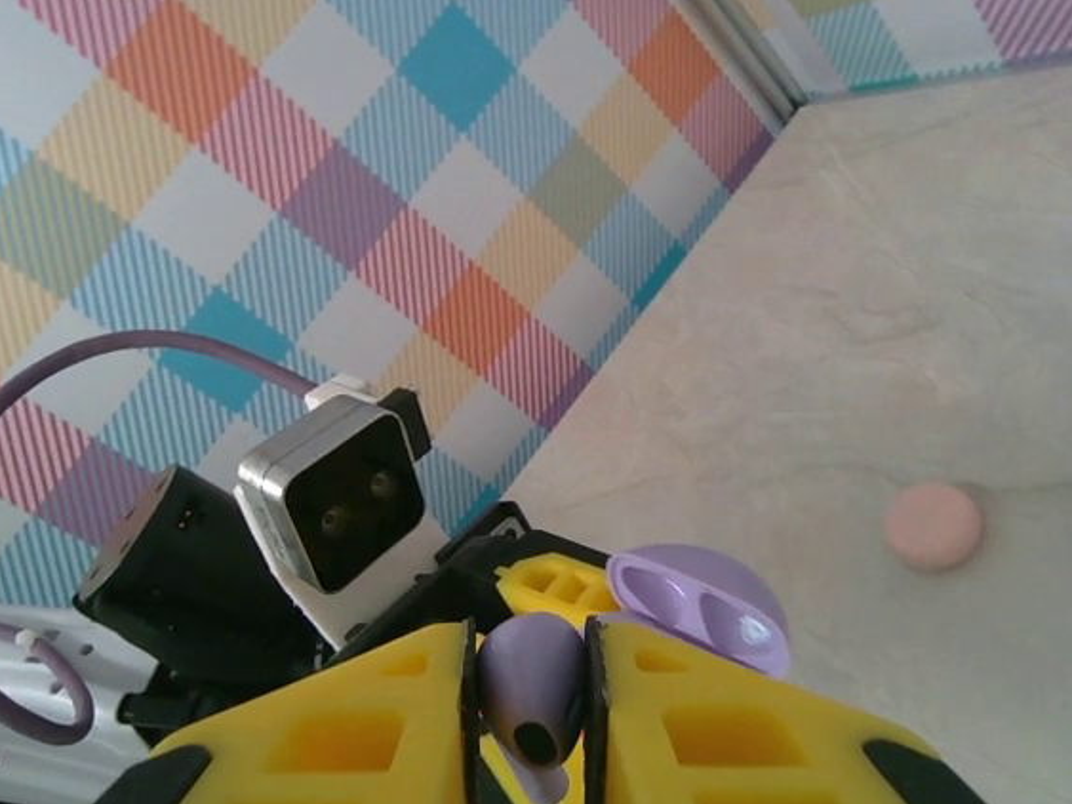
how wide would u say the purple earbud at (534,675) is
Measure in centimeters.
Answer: 1.1 cm
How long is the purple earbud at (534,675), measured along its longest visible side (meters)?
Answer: 0.016 m
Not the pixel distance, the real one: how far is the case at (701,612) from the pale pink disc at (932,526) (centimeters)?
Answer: 29.0 cm
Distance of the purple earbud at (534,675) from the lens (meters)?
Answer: 0.077 m
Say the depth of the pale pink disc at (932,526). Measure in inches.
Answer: 15.7 in
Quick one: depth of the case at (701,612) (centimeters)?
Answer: 17.1 cm
